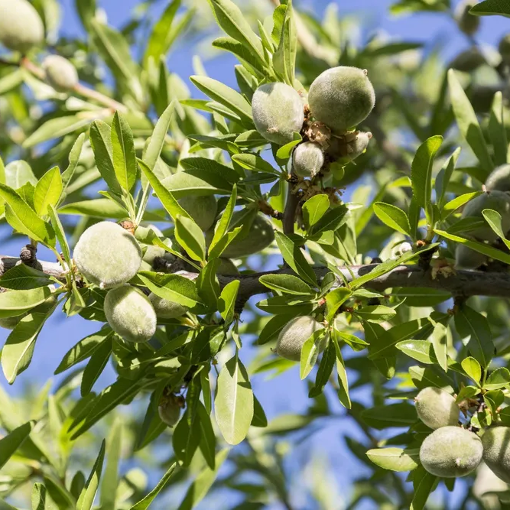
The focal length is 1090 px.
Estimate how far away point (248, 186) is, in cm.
45.3
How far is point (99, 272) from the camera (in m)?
0.391
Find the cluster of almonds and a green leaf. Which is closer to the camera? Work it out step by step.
Cluster of almonds: pixel (471, 446), depth ~ 42.3 cm
Green leaf: pixel (469, 123), depth ~ 52.3 cm
Comparison: 42.3 < 52.3
Closer to the camera: cluster of almonds
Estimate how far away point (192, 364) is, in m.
0.439
